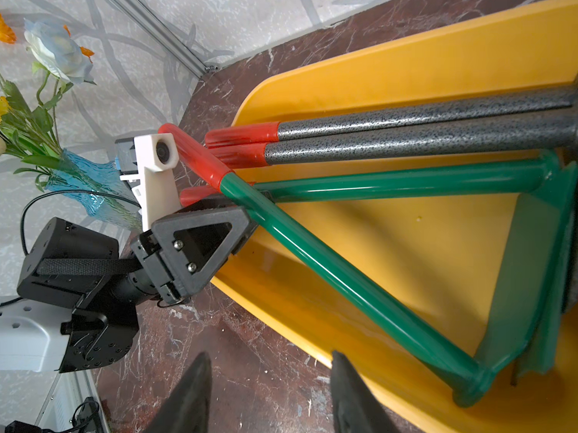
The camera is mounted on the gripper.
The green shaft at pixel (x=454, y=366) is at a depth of 15 cm.
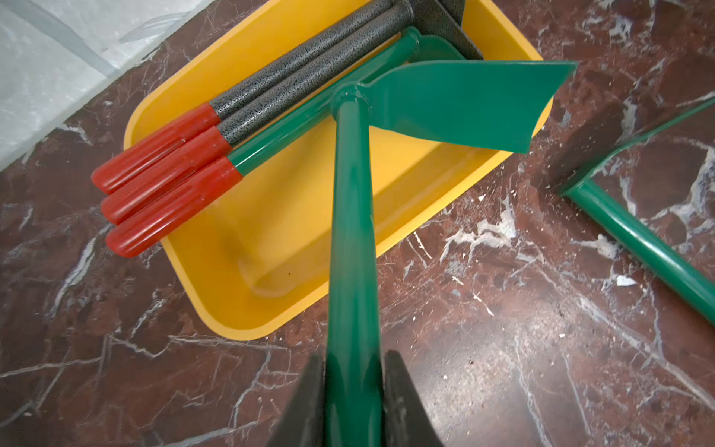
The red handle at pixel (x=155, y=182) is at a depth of 21 cm.
